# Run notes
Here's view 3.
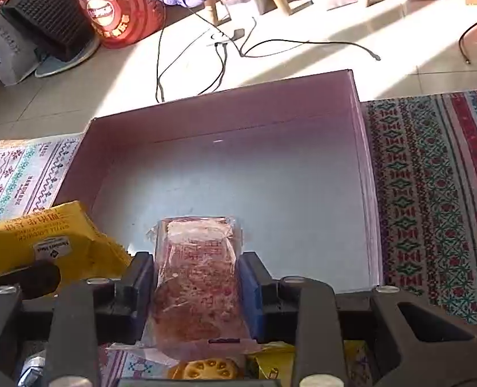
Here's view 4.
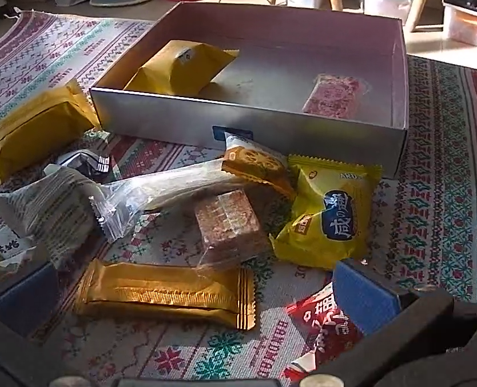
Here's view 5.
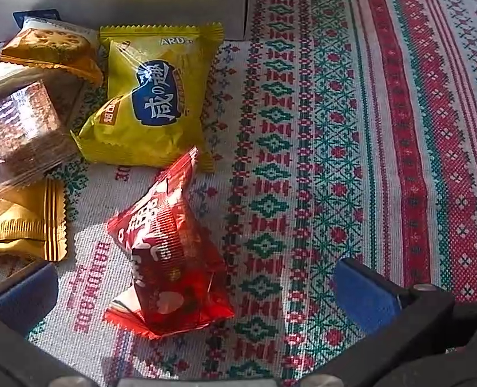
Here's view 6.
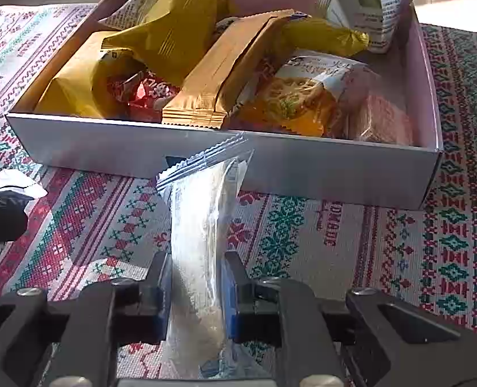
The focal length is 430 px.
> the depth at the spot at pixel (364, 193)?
About 215 millimeters
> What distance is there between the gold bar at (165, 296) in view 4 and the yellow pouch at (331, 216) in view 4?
About 104 millimeters
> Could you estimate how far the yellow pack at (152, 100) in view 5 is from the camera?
About 174 millimeters
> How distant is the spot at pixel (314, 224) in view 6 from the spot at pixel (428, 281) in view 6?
About 67 millimeters
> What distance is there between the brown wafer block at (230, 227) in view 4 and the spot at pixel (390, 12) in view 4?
About 1135 millimeters
